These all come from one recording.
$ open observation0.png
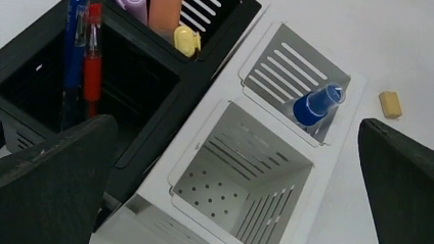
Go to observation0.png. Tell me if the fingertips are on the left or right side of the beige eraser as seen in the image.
left
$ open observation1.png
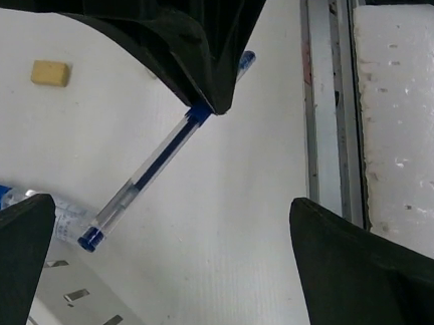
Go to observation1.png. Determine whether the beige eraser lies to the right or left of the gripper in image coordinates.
left
